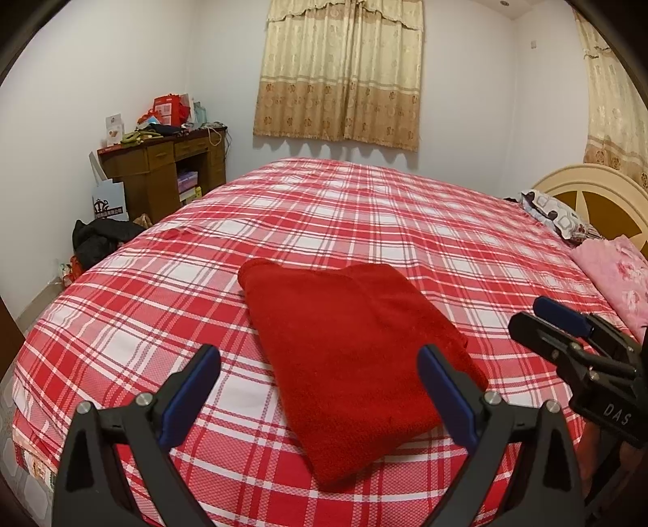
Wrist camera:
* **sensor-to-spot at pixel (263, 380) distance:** 22.1 cm.
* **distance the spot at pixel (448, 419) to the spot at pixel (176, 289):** 34.1 cm.
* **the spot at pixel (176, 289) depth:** 30.6 cm.
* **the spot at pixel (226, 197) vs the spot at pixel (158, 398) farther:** The spot at pixel (226, 197).
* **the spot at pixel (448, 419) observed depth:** 7.0 cm.
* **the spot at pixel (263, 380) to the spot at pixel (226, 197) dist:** 53.3 cm.
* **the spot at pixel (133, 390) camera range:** 17.4 cm.
